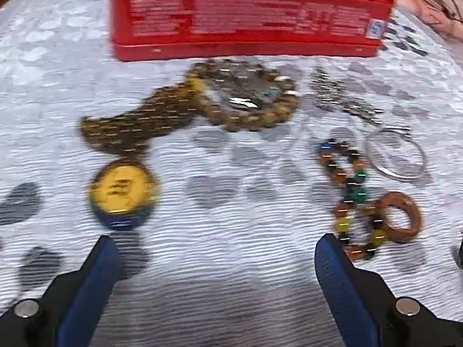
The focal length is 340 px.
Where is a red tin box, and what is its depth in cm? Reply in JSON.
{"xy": [245, 4], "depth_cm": 22.9}
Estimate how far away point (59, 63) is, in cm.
23.4
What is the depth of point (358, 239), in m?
0.151
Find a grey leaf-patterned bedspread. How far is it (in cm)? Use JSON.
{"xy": [5, 115], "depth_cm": 18.6}
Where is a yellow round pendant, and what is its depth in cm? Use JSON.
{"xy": [123, 192], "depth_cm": 14.9}
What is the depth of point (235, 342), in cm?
11.2
